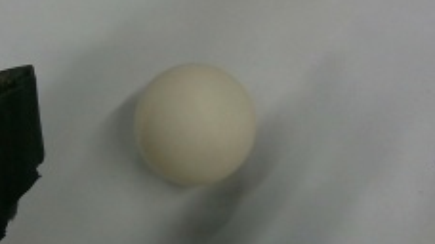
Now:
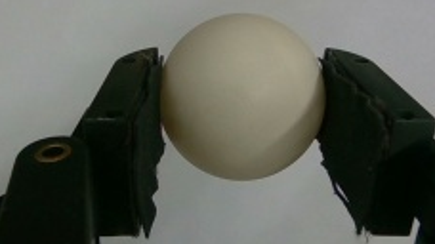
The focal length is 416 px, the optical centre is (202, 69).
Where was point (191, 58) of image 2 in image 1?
moved
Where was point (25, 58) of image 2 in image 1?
out of view
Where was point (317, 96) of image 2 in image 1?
moved
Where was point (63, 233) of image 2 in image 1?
on the gripper
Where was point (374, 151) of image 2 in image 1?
on the gripper
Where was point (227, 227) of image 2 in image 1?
out of view
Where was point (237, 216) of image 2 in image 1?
out of view
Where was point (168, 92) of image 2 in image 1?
on the gripper
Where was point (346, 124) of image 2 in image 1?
on the gripper
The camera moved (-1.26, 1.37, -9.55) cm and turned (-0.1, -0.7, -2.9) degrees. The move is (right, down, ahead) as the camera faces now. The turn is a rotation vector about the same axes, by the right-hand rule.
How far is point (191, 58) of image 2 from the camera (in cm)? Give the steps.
In image 1: it moved, so can't triangulate
Estimated depth ~ 9.4 cm
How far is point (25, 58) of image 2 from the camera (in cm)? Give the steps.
In image 1: out of view, so can't triangulate
Estimated depth ~ 25.7 cm
